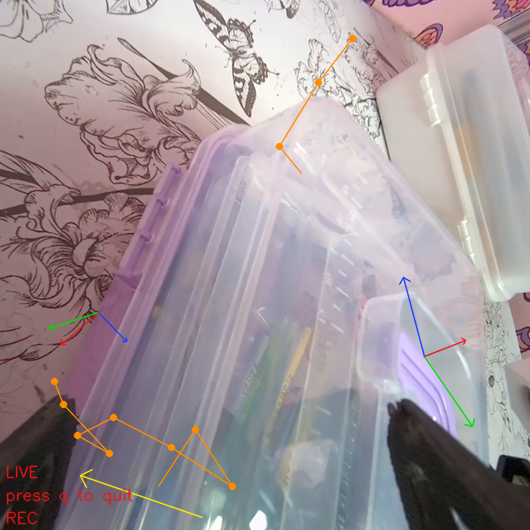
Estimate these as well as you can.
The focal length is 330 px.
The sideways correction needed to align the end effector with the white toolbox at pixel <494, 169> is 26.5cm right.
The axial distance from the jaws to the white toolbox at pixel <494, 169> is 26.4cm.
